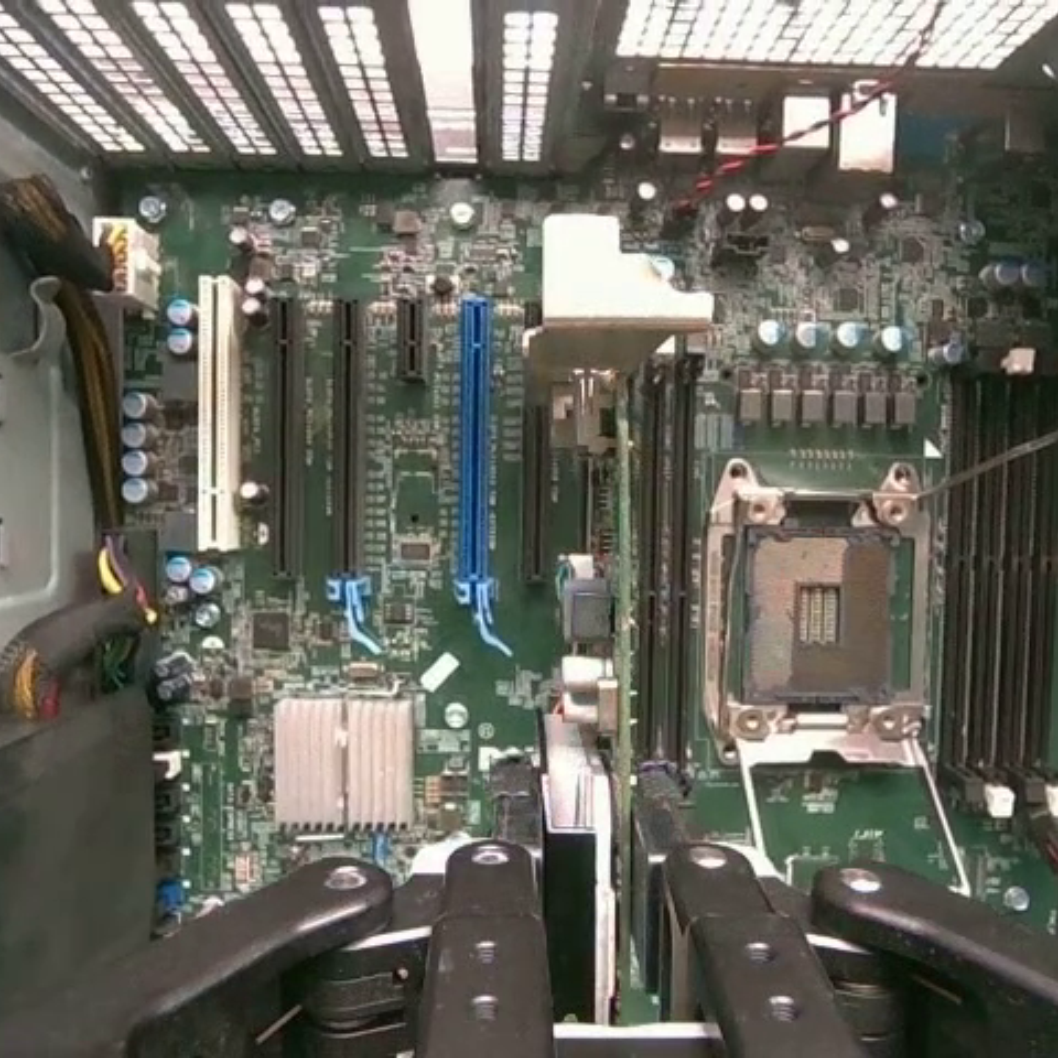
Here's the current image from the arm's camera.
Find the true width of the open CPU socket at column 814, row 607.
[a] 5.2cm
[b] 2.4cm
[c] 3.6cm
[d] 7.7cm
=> [d]
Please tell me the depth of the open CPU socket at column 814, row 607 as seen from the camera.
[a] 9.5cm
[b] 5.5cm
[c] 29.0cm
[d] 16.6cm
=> [c]
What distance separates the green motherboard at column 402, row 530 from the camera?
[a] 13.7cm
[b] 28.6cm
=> [b]
